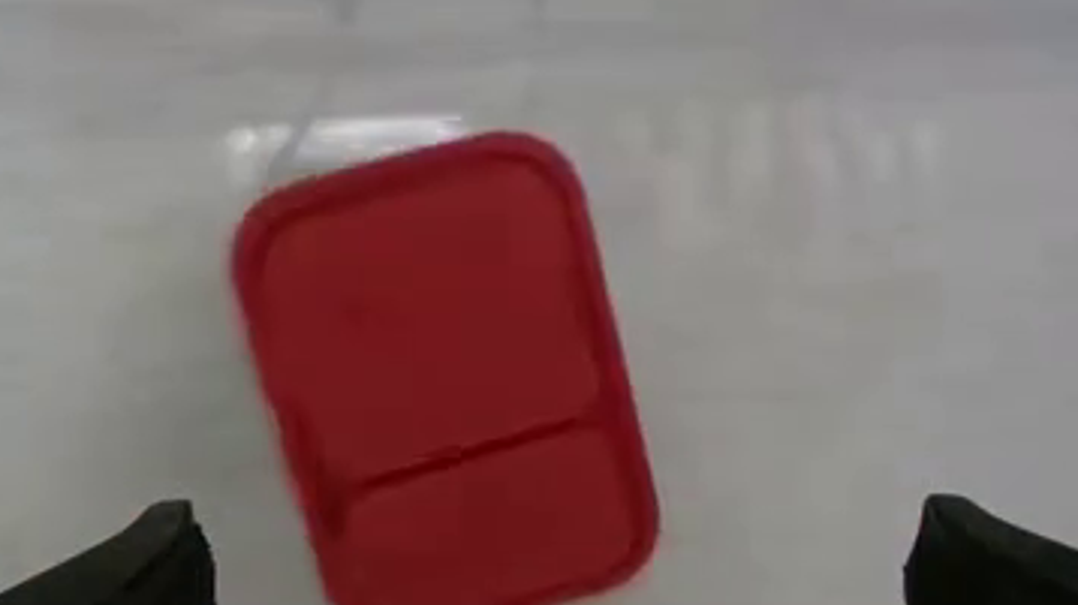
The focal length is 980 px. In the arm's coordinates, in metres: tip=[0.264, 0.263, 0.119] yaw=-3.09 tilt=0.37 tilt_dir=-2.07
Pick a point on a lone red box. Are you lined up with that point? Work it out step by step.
Lone red box: pixel (447, 386)
Where the gripper would land: (515, 520)
Offset right in the image ≈ -0.010 m
Offset up in the image ≈ 0.019 m
Image right, in the arm's axes = (cos(yaw), sin(yaw)) = (cos(-3.09), sin(-3.09)) = (-0.999, -0.052)
Image up, in the arm's axes = (-sin(yaw), cos(yaw)) = (0.052, -0.999)
Move = offset right · image right + offset up · image up = -0.010 · (-0.999, -0.052) + 0.019 · (0.052, -0.999) = (0.011, -0.018) m
Goal = tip + move = (0.264, 0.263) + (0.011, -0.018) = (0.275, 0.245) m
Length of the move = √(0.011² + (-0.018)²) = 0.021 m
Lined up (within 0.02 m)? 0.021 ≥ 0.02, so no
